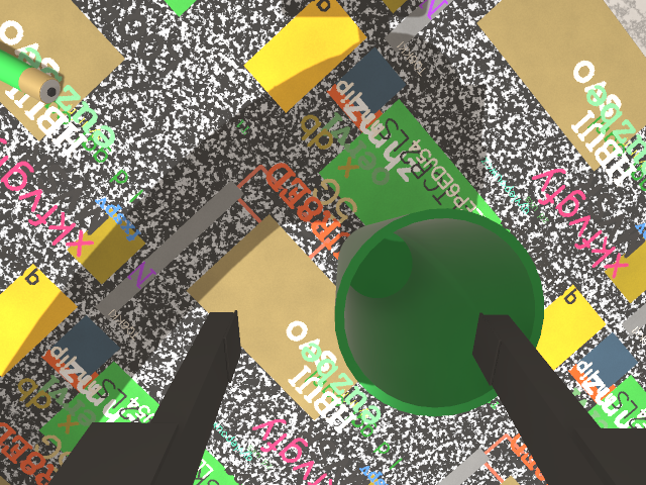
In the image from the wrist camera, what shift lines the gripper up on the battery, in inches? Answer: left 6.3 and up 3.1
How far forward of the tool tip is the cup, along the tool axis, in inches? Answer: 2.2
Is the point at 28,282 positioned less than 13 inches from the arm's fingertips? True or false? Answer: True
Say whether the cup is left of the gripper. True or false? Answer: False
